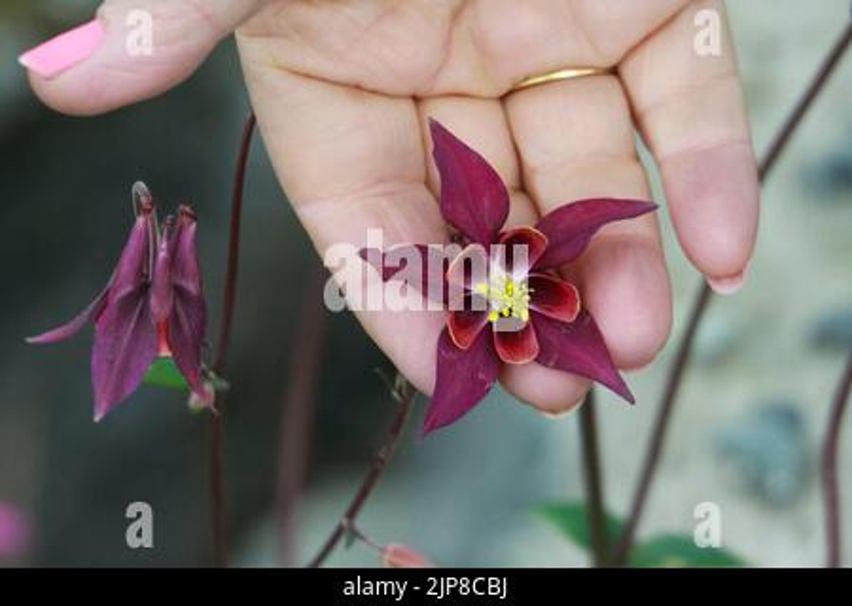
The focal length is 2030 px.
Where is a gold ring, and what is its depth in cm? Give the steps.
Location: (559, 76)
Edge pixels: (510, 89), (612, 69)
Apparent size = √((612 − 510)² + (89 − 69)²) = 104 px
Real size ≈ 1.9 cm
Depth = focal length × real size / apparent size = 2030 × 1.9 / 104 = 37.1 cm
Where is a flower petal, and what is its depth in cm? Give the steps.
Location: (188, 307)
Edge pixels: (182, 209), (195, 394)
Apparent size = √((195 − 182)² + (394 − 209)²) = 185 px
Real size ≈ 3.0 cm
Depth = focal length × real size / apparent size = 2030 × 3.0 / 185 = 32.9 cm
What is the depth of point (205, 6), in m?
0.323
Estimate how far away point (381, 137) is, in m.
0.356
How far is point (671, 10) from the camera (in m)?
0.372
